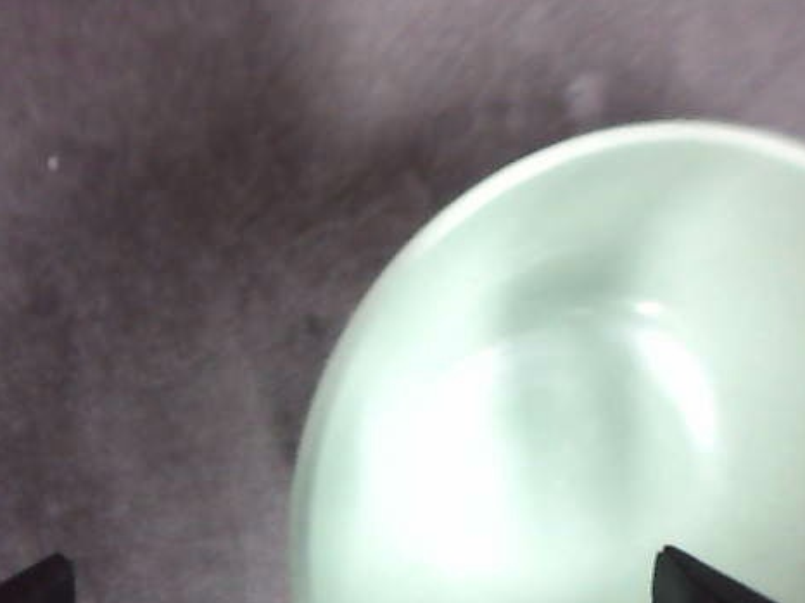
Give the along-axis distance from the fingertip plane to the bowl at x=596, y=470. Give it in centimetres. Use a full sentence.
Only counting the approach direction, the bowl at x=596, y=470 is forward of the fingertip plane by 5.9 centimetres.
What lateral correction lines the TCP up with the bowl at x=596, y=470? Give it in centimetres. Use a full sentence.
The lateral shift required before the jaws line up with the bowl at x=596, y=470 is 5.2 centimetres right.
